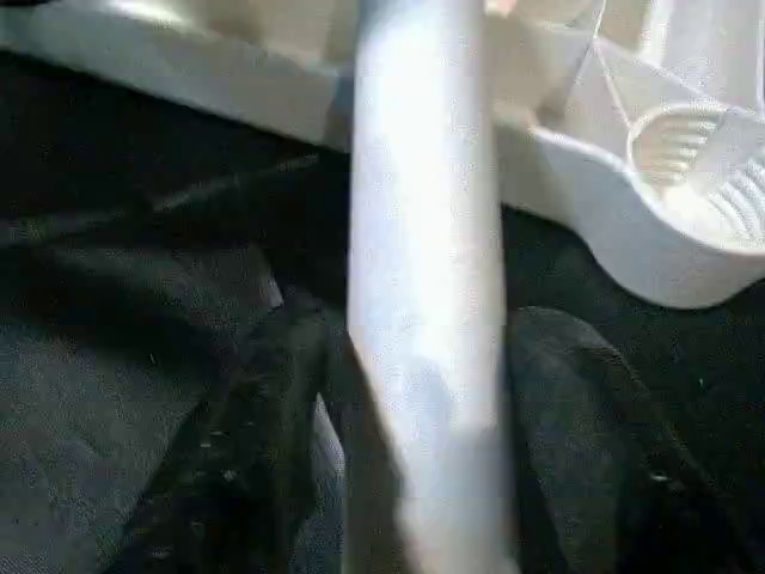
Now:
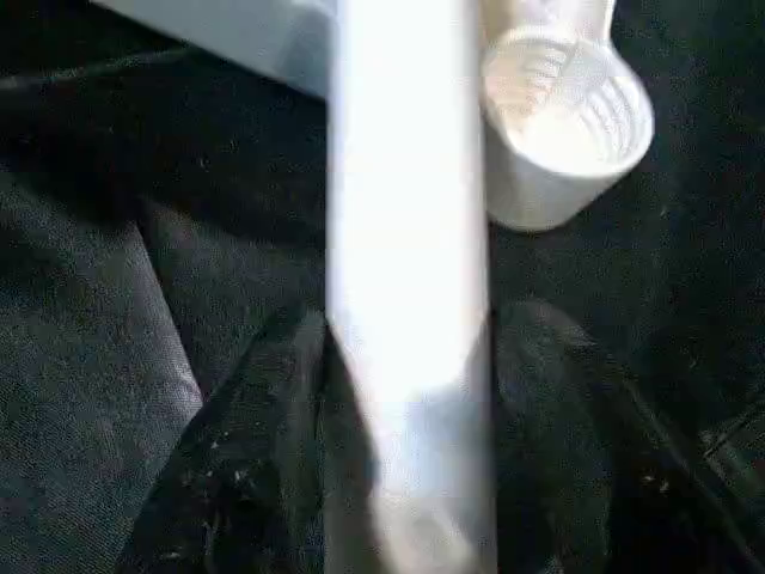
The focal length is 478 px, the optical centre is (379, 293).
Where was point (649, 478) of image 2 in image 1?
on the gripper
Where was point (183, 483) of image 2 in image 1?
on the gripper
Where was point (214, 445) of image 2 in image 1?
on the gripper
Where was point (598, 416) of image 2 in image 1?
on the gripper
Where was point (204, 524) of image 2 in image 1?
on the gripper
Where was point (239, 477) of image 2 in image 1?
on the gripper
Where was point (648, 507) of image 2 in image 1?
on the gripper
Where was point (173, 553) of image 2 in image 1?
on the gripper
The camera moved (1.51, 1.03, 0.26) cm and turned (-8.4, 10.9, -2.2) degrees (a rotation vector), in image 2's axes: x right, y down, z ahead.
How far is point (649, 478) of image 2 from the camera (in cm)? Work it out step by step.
Same point in image 1: it moves with the camera, so can't triangulate
Estimated depth ≈ 6.0 cm
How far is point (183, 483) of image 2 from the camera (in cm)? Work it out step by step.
Same point in image 1: it moves with the camera, so can't triangulate
Estimated depth ≈ 6.0 cm
